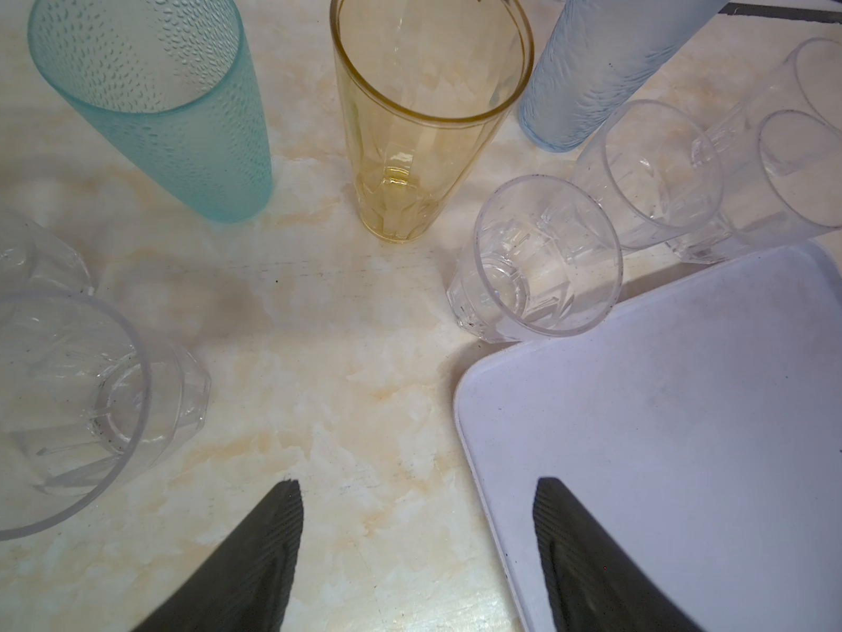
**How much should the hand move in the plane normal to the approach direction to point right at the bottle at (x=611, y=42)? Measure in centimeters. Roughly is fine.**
Right: 12 centimeters / up: 12 centimeters

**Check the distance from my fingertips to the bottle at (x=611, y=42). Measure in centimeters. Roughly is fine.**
About 26 centimeters

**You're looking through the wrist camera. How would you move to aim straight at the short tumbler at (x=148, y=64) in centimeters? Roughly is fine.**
Left: 14 centimeters / up: 11 centimeters

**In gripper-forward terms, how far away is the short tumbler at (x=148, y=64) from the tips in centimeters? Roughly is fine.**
About 15 centimeters

